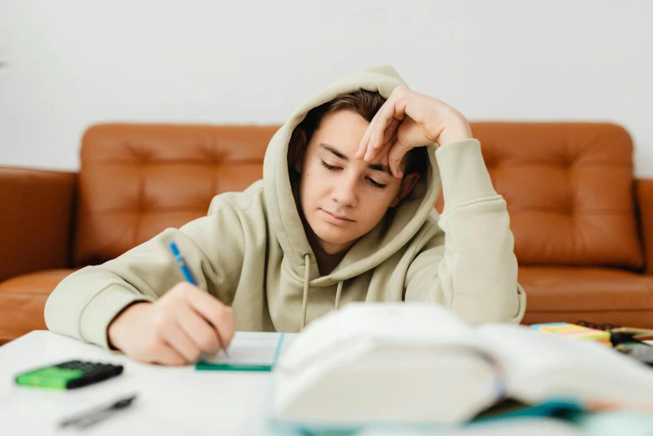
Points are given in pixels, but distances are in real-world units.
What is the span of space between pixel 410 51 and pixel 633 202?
3.51 feet

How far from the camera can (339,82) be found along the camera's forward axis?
43.7 inches

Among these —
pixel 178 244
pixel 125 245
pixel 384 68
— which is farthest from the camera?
pixel 125 245

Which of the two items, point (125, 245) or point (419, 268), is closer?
point (419, 268)

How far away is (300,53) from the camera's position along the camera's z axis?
230 cm

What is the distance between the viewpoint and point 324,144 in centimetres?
106

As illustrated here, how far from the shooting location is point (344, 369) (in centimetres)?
33

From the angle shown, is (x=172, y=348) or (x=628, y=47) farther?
(x=628, y=47)

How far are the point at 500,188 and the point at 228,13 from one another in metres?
1.34

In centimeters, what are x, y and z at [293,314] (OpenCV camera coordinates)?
(-7, 20, 114)

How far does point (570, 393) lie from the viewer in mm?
335

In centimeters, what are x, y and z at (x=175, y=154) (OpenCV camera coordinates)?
(-56, -24, 201)

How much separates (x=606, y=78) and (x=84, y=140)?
2.16m

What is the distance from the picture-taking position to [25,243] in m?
1.68

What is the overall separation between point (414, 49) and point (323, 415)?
2167 mm

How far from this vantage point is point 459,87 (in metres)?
2.30

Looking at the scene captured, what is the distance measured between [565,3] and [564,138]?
2.15 ft

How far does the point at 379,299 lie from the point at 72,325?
24.8 inches

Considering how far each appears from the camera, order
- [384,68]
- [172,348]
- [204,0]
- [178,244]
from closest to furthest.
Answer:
[172,348] → [178,244] → [384,68] → [204,0]

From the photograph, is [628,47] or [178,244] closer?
[178,244]

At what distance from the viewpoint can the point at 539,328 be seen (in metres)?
0.79

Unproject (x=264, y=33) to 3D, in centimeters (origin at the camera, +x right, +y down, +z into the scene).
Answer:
(-26, -79, 230)

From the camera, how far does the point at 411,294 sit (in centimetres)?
106
